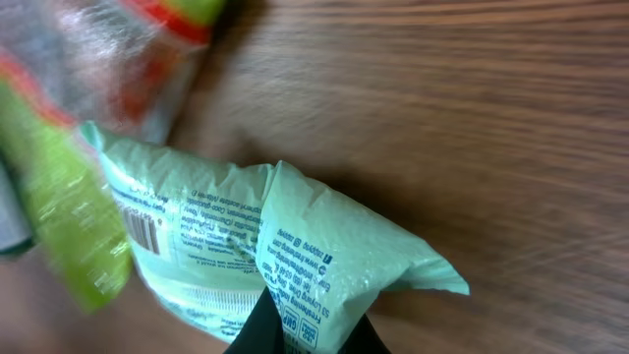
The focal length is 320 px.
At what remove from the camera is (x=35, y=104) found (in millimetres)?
161

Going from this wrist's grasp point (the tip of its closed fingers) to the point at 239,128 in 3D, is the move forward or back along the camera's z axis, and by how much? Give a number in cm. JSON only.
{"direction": "forward", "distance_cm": 3.3}

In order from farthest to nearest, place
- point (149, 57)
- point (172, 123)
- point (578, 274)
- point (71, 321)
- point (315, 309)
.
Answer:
point (71, 321)
point (172, 123)
point (149, 57)
point (578, 274)
point (315, 309)

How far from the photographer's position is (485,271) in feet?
0.318

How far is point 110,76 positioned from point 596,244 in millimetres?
163

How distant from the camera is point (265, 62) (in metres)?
0.117

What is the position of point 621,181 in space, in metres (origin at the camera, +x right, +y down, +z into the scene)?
(0.078, 0.001, 0.079)

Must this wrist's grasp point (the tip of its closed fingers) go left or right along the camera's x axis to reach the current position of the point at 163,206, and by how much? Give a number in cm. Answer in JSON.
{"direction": "left", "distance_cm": 4.3}

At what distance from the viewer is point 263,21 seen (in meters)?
0.114

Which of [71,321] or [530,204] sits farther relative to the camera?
[71,321]

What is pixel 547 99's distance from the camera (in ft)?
0.271

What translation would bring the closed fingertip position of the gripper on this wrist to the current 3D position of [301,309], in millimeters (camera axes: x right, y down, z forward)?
(-2, -7, -28)

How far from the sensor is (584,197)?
8.3cm

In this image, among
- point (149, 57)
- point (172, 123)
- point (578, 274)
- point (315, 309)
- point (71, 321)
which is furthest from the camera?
point (71, 321)

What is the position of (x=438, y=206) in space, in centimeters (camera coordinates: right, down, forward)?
(4.0, 0.9, 9.9)

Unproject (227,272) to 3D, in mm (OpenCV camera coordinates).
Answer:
(-24, 28, 92)

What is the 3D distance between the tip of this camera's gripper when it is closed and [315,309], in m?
0.030

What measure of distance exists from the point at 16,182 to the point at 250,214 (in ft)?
0.652

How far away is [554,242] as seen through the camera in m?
0.088

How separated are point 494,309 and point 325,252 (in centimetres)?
6.5

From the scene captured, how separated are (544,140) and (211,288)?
10.4cm

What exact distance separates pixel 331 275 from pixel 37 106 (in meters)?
0.179

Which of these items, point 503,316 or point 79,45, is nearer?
point 503,316

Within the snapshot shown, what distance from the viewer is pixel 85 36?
0.376 feet

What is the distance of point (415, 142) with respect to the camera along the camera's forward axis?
0.325 ft

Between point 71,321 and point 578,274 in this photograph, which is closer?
point 578,274

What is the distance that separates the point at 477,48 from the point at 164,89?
110 mm
